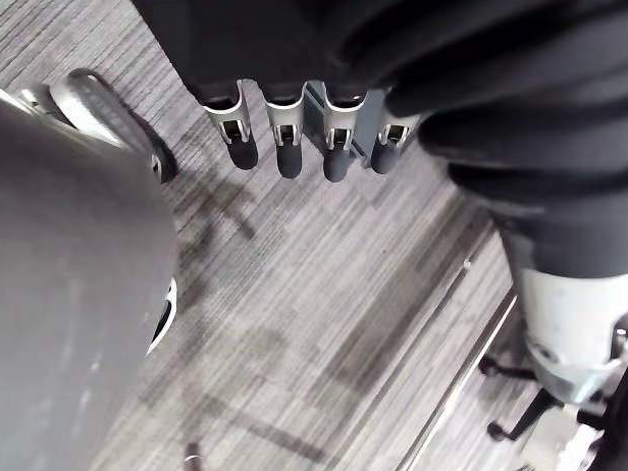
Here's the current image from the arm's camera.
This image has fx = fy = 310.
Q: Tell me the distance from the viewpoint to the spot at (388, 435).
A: Around 81.9 centimetres.
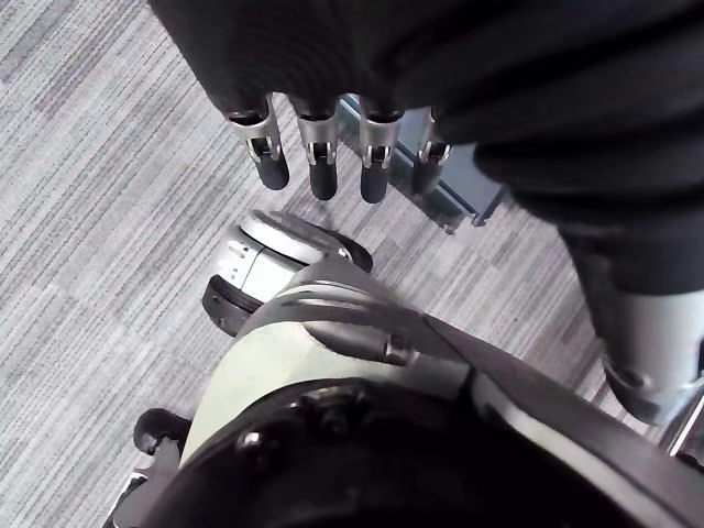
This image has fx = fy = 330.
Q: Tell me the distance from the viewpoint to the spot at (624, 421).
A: Around 69.7 centimetres.
